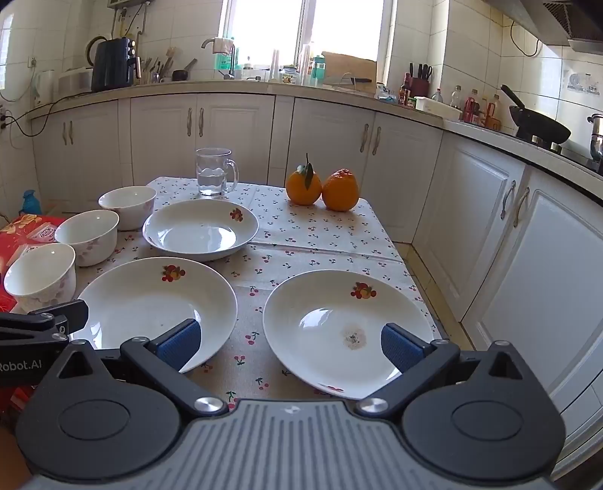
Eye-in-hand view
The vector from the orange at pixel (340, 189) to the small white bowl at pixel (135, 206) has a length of 39.7 centimetres.
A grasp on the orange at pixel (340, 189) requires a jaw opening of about 7.9 centimetres.
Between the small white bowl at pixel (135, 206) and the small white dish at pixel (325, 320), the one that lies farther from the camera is the small white bowl.
